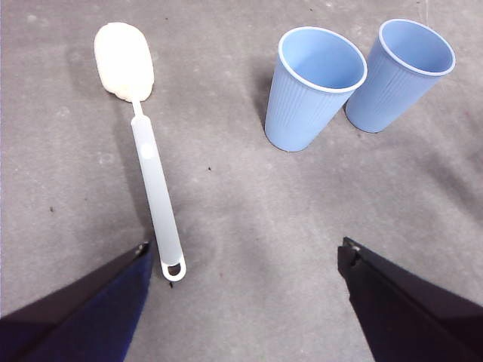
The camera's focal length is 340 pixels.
[request] Going 72 millimeters along the direction the fingers point: short of the cup brush at <152, 173> still?
[reply] yes
[request] By how much, and which way, is the cup brush at <152, 173> off to the side of the gripper?
[reply] left by 87 millimeters
